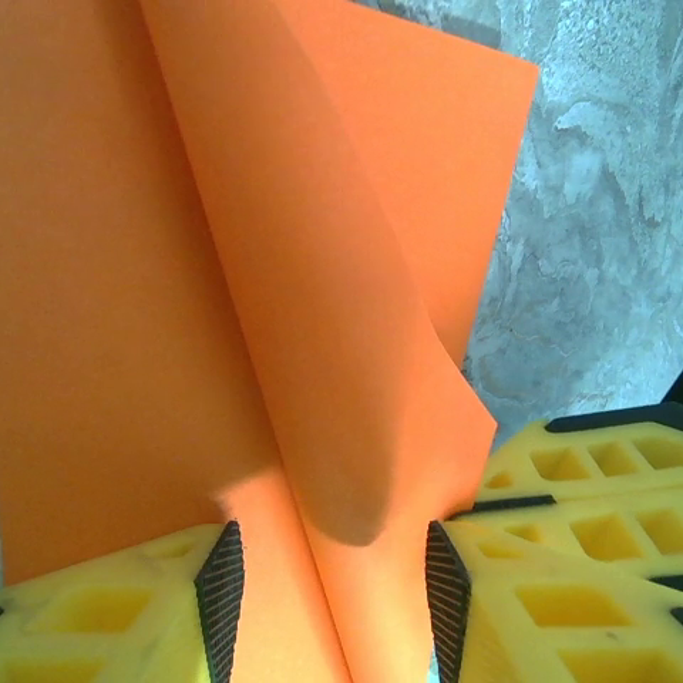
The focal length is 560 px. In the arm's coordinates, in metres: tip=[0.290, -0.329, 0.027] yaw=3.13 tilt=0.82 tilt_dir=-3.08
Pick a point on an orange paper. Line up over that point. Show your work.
Orange paper: at (238, 199)
Going straight down, the gripper lands at: (287, 520)
Gap right in the image ~ -0.011 m
Gap up in the image ~ 0.058 m
Image right, in the arm's axes = (cos(yaw), sin(yaw)) = (cos(3.13), sin(3.13)) = (-1.000, 0.012)
Image up, in the arm's axes = (-sin(yaw), cos(yaw)) = (-0.012, -1.000)
Move = gap right * image right + gap up * image up = -0.011 * (-1.000, 0.012) + 0.058 * (-0.012, -1.000) = (0.010, -0.058) m
New position = tip + move = (0.290, -0.329) + (0.010, -0.058) = (0.300, -0.387) m
Length of the move = sqrt(0.010**2 + (-0.058)**2) = 0.059 m
Already lined up (within 0.02 m)? 0.059 >= 0.02, so no
